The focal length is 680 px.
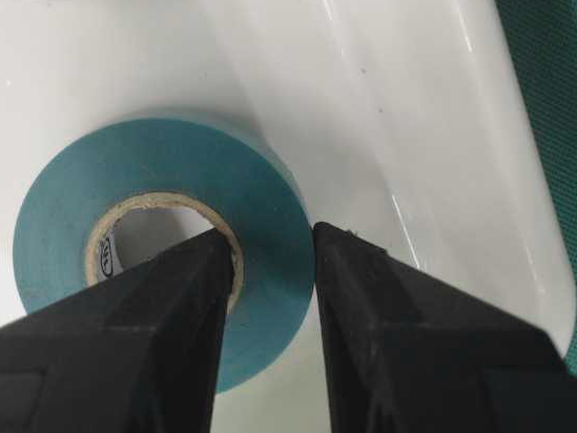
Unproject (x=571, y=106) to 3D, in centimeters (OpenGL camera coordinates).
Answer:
(7.9, 3.1, -19.3)

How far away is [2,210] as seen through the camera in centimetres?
17.9

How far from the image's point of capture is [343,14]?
0.577 feet

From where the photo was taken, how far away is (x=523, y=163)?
14.4cm

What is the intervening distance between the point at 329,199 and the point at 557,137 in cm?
6.7

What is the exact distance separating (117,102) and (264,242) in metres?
0.055

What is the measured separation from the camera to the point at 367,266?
0.120 m

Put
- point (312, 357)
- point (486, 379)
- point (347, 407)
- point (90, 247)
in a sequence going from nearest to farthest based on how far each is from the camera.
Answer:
point (486, 379)
point (347, 407)
point (90, 247)
point (312, 357)

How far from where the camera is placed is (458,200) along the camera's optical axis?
0.167 meters

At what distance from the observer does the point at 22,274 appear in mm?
163

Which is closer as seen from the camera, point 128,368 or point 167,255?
point 128,368

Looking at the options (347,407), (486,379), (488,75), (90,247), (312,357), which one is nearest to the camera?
(486,379)

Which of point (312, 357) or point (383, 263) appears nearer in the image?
point (383, 263)

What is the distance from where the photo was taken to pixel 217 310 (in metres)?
0.142

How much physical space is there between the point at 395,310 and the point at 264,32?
103mm

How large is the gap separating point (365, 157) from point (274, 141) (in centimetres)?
2.5

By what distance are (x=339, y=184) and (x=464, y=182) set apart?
38mm

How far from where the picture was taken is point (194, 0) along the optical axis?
0.173 m

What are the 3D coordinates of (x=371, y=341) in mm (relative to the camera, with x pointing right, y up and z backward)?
(11, -17, -94)

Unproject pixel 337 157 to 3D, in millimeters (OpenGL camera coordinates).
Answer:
(13, 16, -186)

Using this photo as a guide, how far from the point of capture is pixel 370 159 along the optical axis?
0.188m

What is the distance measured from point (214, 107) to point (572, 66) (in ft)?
0.327

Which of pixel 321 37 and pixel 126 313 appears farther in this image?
pixel 321 37
